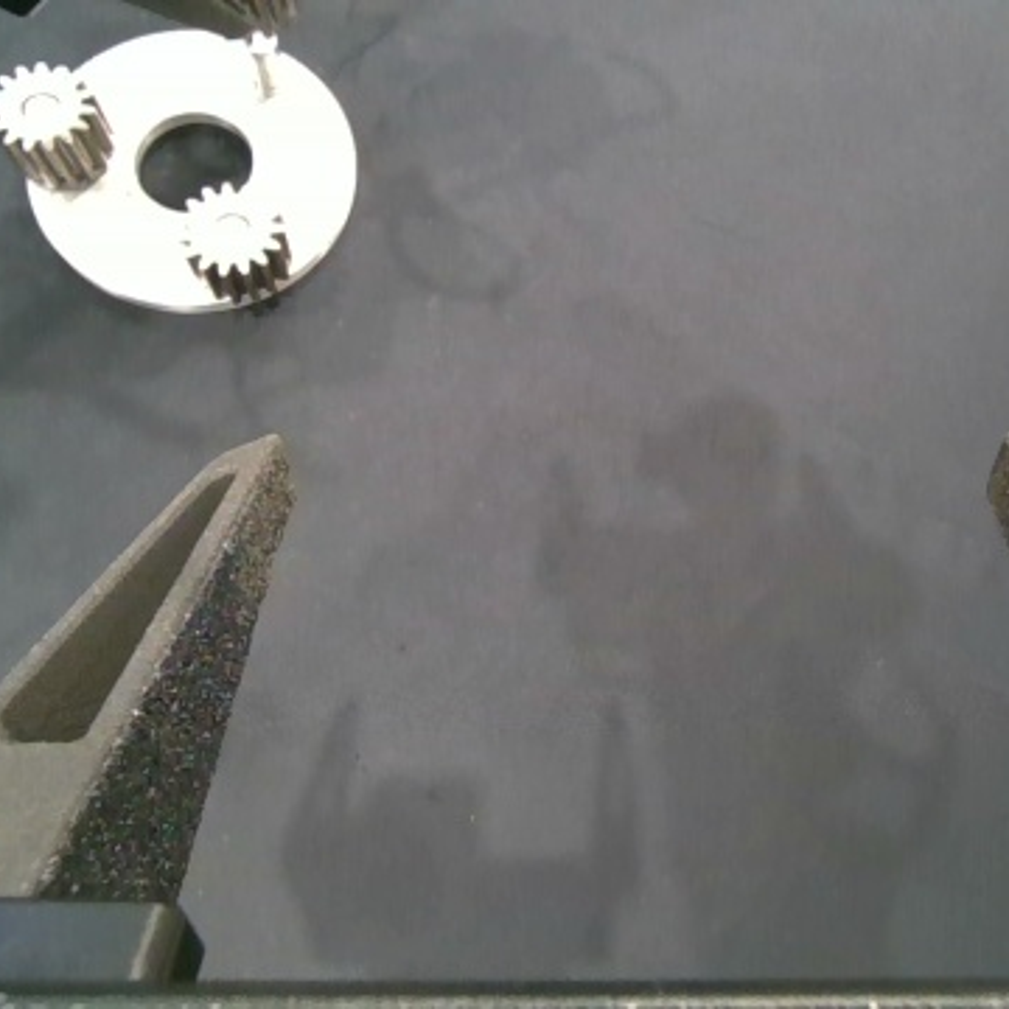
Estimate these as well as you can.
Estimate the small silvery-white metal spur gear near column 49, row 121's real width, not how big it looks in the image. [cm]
Roughly 4.1 cm.
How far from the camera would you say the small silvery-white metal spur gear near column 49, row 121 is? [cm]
The camera is 36.8 cm from the small silvery-white metal spur gear near column 49, row 121.
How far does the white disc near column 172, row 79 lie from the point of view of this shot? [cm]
That's 40.6 cm.
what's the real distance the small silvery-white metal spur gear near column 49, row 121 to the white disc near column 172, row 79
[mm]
Just about 62 mm.
